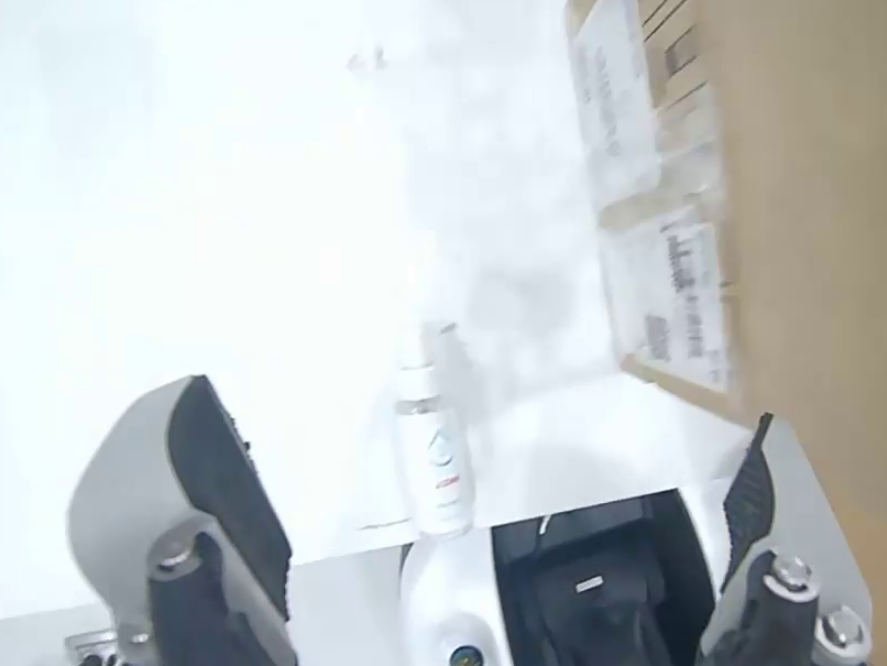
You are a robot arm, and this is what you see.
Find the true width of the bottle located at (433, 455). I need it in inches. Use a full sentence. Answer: Measured across, the bottle located at (433, 455) comes to 1.6 in.
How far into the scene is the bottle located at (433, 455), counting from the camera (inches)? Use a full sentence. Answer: Along the camera's viewing axis, the bottle located at (433, 455) is 13.0 in out.
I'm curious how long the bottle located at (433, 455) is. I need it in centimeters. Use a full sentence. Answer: The longest measurement of the bottle located at (433, 455) is around 13.5 cm.
